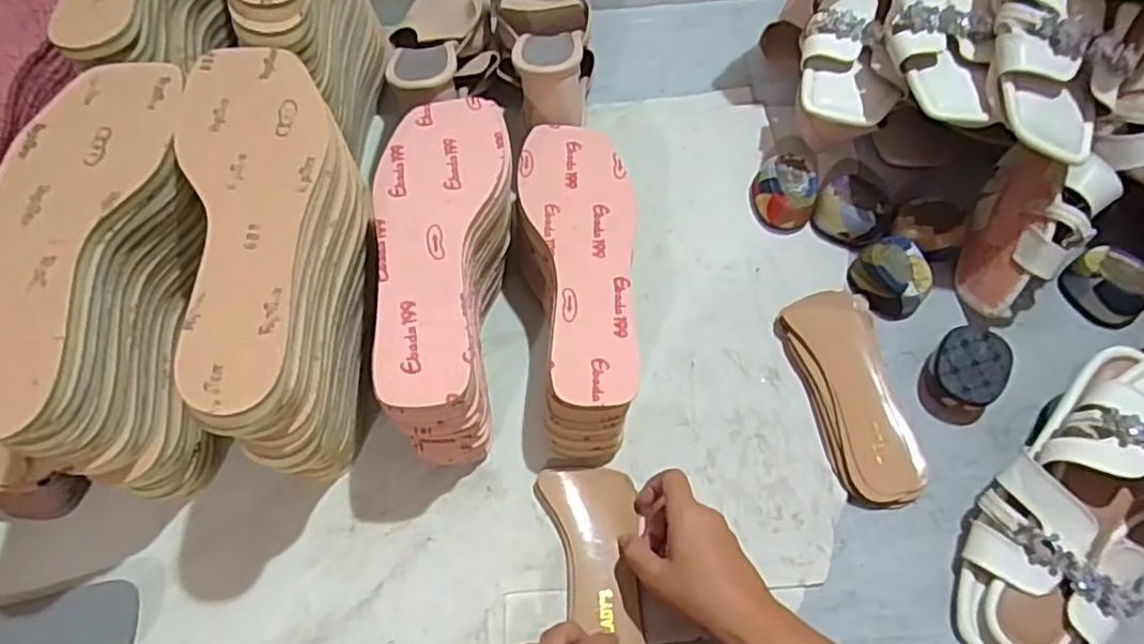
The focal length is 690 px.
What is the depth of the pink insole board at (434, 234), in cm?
45.2
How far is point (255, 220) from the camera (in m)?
0.38
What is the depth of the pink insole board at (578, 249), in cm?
50.5
